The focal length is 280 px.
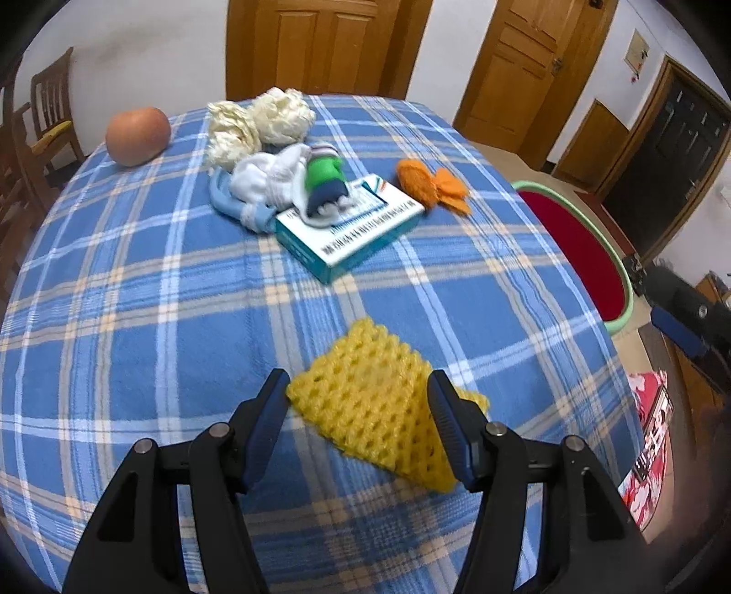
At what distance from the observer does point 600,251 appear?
12.85 inches

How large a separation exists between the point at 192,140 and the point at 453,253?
0.30 meters

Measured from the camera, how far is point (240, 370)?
12.3cm

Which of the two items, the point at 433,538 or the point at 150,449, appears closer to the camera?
the point at 150,449

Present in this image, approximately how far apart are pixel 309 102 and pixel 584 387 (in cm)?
44.7

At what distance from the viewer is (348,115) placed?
302mm

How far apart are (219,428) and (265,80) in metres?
1.81

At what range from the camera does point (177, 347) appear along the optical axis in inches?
4.79

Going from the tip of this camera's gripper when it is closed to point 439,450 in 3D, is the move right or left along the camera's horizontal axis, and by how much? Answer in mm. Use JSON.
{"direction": "right", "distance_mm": 34}

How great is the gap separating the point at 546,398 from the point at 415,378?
0.316ft

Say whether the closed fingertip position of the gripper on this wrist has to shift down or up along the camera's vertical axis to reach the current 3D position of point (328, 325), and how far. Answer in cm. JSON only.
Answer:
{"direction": "up", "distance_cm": 2.3}

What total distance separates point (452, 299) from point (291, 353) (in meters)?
0.10

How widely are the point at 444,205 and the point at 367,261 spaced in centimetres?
10.1

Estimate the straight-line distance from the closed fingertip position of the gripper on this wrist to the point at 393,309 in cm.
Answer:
4.5

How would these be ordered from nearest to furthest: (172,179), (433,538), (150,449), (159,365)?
(150,449)
(433,538)
(159,365)
(172,179)

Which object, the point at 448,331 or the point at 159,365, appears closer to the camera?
the point at 159,365

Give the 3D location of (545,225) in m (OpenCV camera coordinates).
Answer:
(0.304, -0.128, 0.381)

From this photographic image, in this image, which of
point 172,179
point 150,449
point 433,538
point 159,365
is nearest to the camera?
point 150,449

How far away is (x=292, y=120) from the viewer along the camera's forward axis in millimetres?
204

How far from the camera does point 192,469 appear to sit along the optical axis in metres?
0.06

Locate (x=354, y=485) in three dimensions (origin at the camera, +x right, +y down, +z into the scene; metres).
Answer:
(-0.003, 0.079, 0.103)

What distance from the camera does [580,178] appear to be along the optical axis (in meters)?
1.89

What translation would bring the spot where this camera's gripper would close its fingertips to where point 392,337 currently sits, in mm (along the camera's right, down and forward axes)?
(15, -18, 2)

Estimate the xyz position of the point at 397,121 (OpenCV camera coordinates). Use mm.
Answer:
(46, -237, 311)

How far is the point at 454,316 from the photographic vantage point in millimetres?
162

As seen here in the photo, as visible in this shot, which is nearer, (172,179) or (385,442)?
(385,442)

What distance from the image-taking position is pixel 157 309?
130mm
